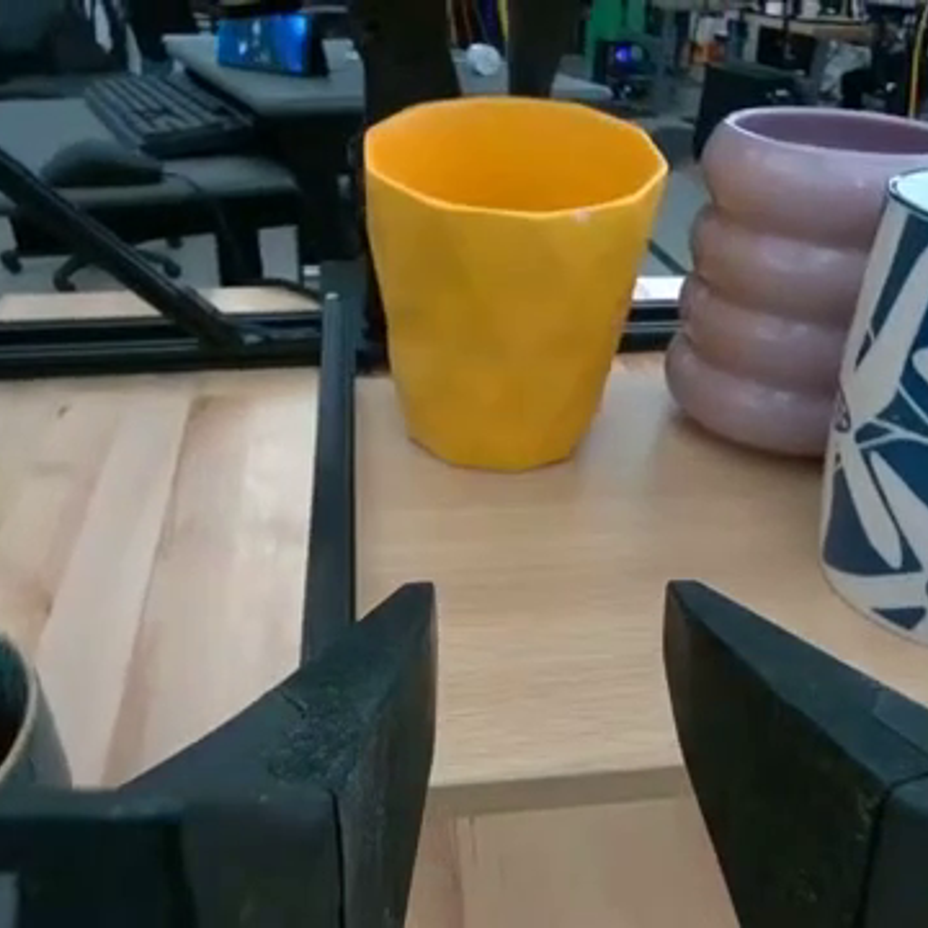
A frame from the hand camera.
To hold on to the lilac mug with a single half-width crop, which side should I cut away, left or right?
Options: right | left
left
Suppose a hand presses on the camera-view left side of the lilac mug and shoves it sideways; will the lilac mug go away from the gripper or toward the gripper?
Options: toward the gripper | away from the gripper
away from the gripper
